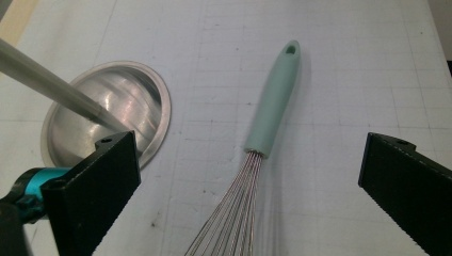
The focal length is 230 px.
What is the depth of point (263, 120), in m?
0.19
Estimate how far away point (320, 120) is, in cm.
21.2
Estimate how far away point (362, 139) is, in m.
0.20
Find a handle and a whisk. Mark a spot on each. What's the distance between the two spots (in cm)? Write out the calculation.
Handle: at (281, 78), depth ≈ 21.0 cm
Whisk: at (225, 237), depth ≈ 18.9 cm
Difference in the image plane ≈ 14.4 cm
Depth difference = 21.0 - 18.9 = 2.1 cm
Distance = √(difference in the image plane² + depth difference²) = √(14.4² + 2.1²) = 14.6 cm
